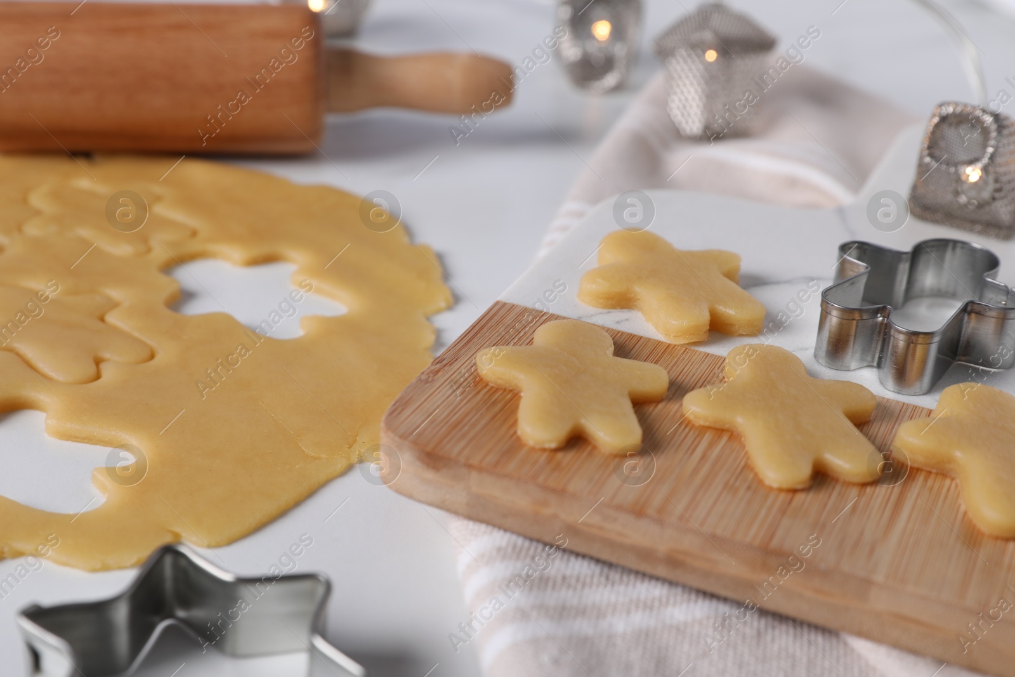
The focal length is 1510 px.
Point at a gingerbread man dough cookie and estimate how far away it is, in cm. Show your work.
Position in the image: (789, 417)
Opposite edges: (693, 391), (876, 464)
Span in pixels = sqrt((876 - 693)^2 + (464 - 391)^2) = 197 px
True span ≈ 5.5 cm
Distance = focal length * true span / span in pixels = 1510 * 5.5 / 197 = 42.2 cm
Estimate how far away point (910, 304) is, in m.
0.513
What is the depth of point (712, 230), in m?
0.545
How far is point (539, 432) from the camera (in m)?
0.410
